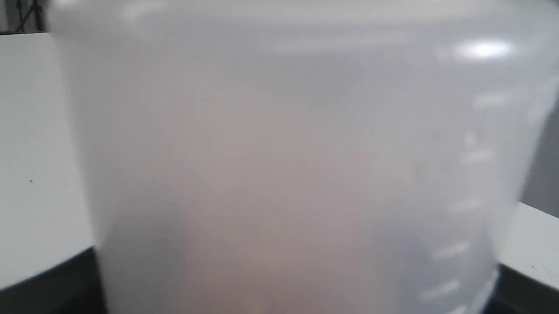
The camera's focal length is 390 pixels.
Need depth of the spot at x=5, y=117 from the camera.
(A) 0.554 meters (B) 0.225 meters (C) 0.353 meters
C
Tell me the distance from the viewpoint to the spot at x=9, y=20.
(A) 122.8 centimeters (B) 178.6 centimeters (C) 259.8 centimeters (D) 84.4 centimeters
C
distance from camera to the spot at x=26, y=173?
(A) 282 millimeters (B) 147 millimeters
A
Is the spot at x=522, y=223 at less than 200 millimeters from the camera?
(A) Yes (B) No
B
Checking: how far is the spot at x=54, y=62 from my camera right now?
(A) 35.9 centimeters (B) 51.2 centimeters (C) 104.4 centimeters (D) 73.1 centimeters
B
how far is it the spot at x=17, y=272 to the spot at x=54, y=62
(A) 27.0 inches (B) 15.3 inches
B
